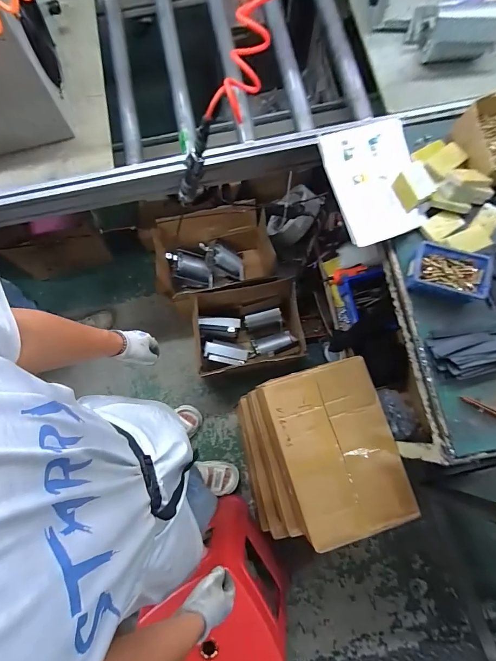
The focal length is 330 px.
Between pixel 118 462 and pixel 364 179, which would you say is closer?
pixel 118 462

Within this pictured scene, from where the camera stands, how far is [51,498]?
0.244m

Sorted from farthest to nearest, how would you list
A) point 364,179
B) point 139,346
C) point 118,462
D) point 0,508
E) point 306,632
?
point 306,632 > point 364,179 > point 139,346 > point 118,462 > point 0,508

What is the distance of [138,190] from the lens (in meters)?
0.839

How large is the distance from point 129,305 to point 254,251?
62.8cm

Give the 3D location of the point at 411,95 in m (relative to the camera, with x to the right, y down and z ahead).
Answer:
(0.433, -0.626, 0.968)

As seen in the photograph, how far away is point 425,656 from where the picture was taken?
115.8 centimetres

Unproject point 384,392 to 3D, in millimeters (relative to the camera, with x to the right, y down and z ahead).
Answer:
(380, 182, 941)

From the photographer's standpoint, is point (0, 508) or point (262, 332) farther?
point (262, 332)

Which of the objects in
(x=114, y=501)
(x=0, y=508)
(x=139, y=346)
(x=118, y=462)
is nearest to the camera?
(x=0, y=508)

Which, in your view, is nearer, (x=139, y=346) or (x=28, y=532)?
(x=28, y=532)

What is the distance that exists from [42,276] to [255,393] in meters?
1.122

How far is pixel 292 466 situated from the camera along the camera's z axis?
0.792 meters

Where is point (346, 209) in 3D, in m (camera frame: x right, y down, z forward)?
(0.217, -0.268, 0.783)

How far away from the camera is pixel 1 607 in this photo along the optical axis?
0.578ft

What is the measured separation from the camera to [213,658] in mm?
711

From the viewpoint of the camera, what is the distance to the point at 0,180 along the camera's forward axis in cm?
80.8

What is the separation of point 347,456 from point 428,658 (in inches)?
40.54

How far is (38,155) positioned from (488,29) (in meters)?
1.118

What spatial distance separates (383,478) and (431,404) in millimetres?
250

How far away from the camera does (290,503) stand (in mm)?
928

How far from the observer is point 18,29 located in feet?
2.061

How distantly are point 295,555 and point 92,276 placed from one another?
1497mm
